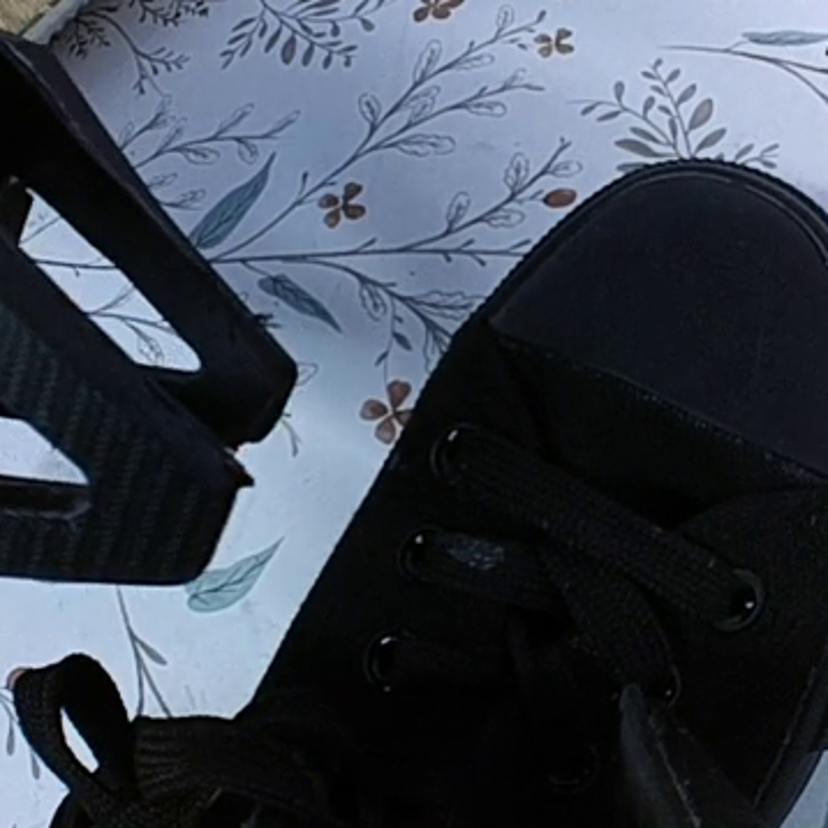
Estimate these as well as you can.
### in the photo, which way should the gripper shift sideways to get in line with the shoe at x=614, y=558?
right

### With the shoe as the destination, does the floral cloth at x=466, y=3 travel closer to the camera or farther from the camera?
closer

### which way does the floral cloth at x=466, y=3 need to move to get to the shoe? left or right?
right

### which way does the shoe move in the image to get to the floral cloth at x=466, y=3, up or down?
up

